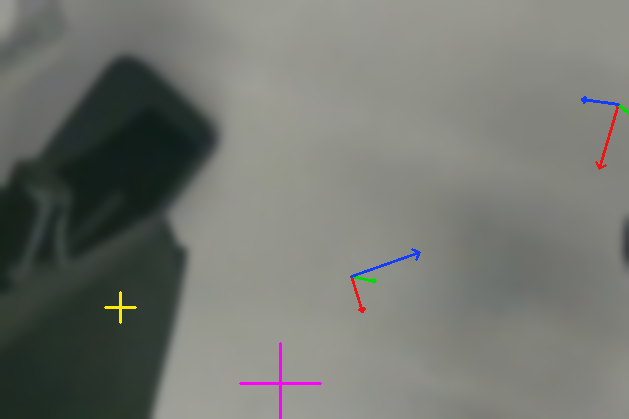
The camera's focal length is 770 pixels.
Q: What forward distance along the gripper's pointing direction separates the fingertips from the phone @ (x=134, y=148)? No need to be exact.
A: ~144 mm
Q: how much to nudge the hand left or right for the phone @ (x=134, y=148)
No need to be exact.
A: left: 129 mm
